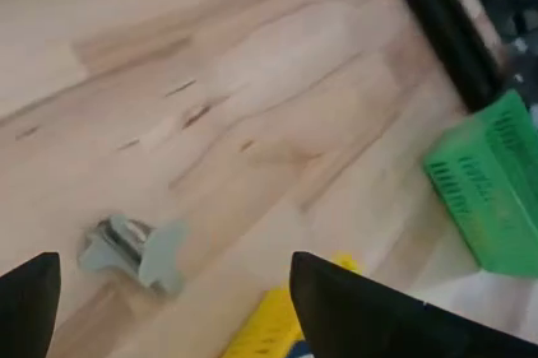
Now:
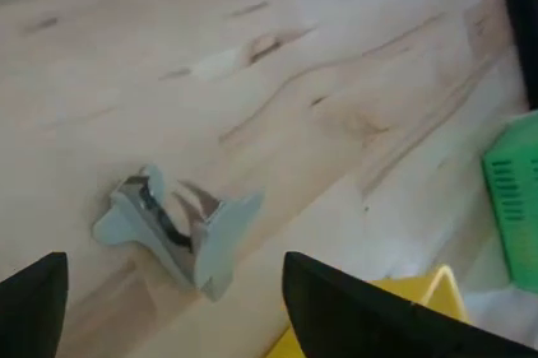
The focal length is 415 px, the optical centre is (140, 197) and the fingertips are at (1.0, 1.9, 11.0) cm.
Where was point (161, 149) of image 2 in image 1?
[123, 199]
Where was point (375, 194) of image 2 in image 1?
[315, 208]
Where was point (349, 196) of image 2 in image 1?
[289, 213]
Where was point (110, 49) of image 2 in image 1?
[76, 138]
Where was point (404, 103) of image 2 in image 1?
[333, 131]
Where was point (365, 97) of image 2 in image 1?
[292, 134]
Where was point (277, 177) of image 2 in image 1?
[221, 207]
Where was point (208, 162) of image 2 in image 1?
[161, 203]
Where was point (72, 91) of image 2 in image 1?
[53, 171]
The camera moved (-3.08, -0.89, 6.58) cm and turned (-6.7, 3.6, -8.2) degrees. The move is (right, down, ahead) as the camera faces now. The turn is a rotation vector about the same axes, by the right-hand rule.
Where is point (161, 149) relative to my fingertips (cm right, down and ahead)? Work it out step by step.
In image 1: (123, 199)
Lens distortion: small
Without the rotation = (123, 199) rotated by (6.7, -3.6, 8.2) degrees = (100, 146)
Parallax in x = 100 - 161 = -61 px
Pixels from centre = 100 - 140 = -40 px
Depth = (focal length × move right - pixels from centre × move ahead) / parallax = (415 × (-3.08) - (-40) × 6.58) / (-61) = (-1278.2 - (-263.2)) / (-61) = -1015 / (-61) = 16.6 cm
Right of the camera = (x - centre x) × depth / focal length = (161 - 140) × 16.6 / 415 = 0.8 cm
Down from the camera = (y - centre y) × depth / focal length = (149 - 197) × 16.6 / 415 = -1.9 cm
Offset = (right, down, depth) - fingertips = (0.8, -1.9, 16.6) - (1.0, 1.9, 11.0) = (-0.2, -3.8, 5.6) cm
Would the fingertips close on that exact spot? no
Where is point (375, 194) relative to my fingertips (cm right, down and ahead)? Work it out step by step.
In image 1: (315, 208)
Lens distortion: small
Without the rotation = (315, 208) rotated by (6.7, -3.6, 8.2) degrees = (285, 182)
Parallax in x = 285 - 375 = -90 px
Pixels from centre = 285 - 140 = 145 px
Depth = (focal length × move right - pixels from centre × move ahead) / parallax = (415 × (-3.08) - 145 × 6.58) / (-90) = (-1278.2 - 954.1) / (-90) = -2232.3 / (-90) = 24.8 cm
Right of the camera ≈ 14.2 cm
Down from the camera ≈ -0.2 cm
Offset = (right, down, depth) - fingertips = (14.2, -0.2, 24.8) - (1.0, 1.9, 11.0) = (13.2, -2.1, 13.8) cm
Would the fingertips close on that exact spot? no
